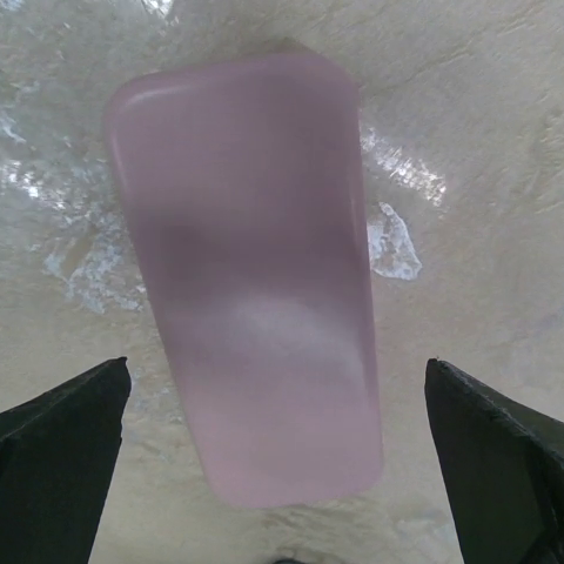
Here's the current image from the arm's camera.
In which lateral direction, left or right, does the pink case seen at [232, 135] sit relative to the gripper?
Left.

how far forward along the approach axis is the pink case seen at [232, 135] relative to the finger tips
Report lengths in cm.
3.9cm.

